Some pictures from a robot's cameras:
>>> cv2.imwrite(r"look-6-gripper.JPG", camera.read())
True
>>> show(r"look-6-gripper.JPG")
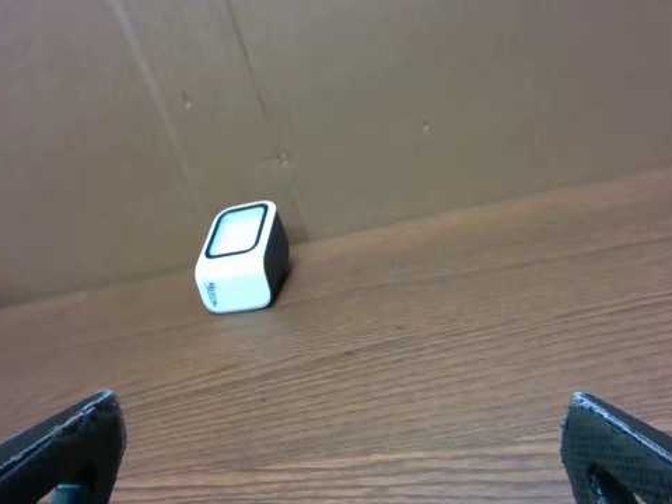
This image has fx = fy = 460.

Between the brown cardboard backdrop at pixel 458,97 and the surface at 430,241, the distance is 18 centimetres.
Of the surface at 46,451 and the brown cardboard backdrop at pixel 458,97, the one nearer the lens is the surface at 46,451.
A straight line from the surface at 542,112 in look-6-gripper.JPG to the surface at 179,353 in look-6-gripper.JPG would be 51 centimetres long.
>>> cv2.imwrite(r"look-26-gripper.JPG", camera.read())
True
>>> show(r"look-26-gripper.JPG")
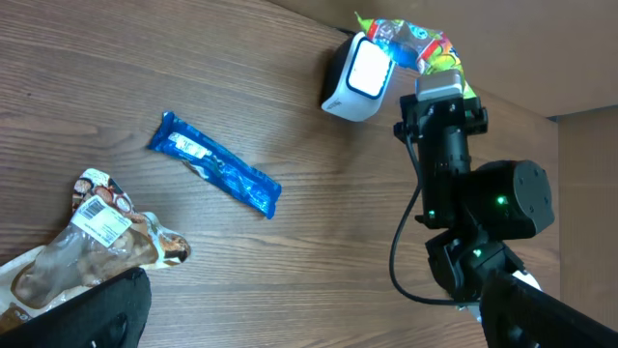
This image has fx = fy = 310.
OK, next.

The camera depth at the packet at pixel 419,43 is 36 centimetres.
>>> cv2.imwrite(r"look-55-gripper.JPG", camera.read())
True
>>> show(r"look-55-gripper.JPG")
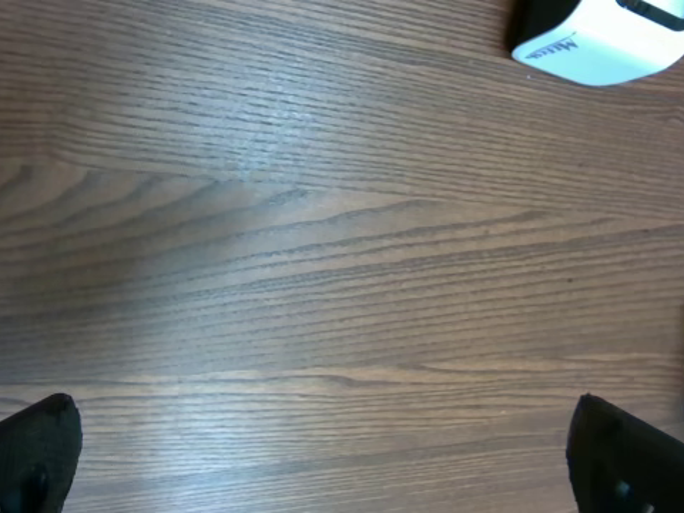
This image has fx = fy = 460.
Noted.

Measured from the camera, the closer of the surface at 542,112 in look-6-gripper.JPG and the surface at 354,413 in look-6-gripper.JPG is the surface at 354,413 in look-6-gripper.JPG.
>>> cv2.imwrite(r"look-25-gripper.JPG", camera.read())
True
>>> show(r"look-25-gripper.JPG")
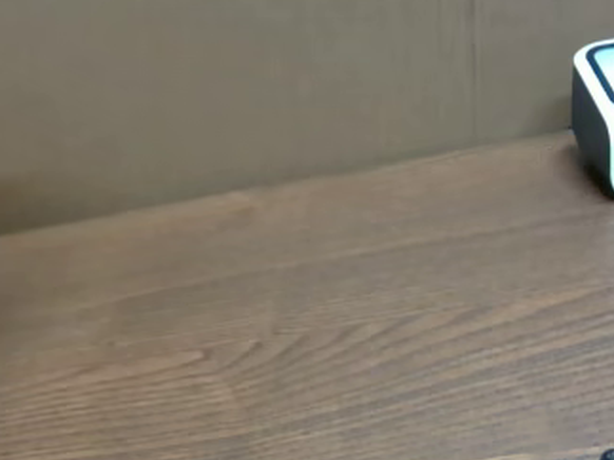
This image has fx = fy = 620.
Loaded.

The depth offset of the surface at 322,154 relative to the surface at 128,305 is 17 centimetres.
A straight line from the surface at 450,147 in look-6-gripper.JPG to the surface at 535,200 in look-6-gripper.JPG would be 13 centimetres long.
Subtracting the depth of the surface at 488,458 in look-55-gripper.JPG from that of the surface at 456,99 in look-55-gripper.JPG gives -10 centimetres.
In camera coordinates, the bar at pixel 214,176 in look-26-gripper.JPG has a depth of 43 centimetres.
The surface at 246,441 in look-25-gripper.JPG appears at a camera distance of 32 centimetres.
